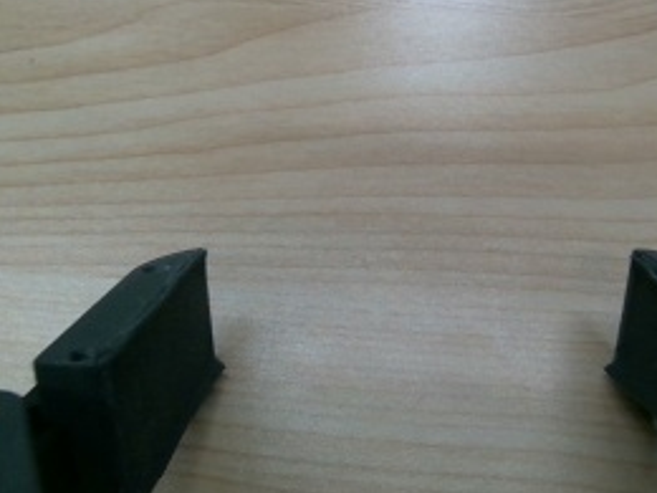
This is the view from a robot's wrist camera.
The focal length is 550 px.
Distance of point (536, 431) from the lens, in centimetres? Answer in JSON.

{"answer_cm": 9.6}

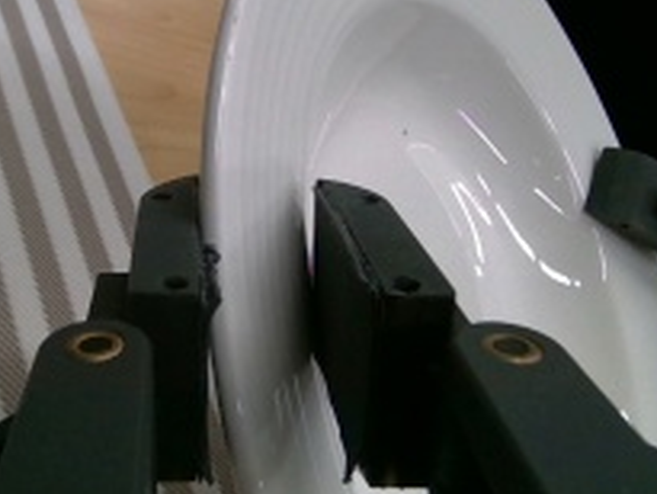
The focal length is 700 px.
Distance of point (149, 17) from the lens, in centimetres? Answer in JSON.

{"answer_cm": 36.8}

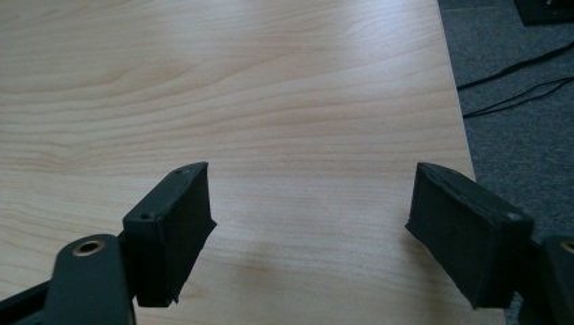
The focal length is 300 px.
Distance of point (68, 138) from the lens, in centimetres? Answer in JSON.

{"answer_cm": 18.0}

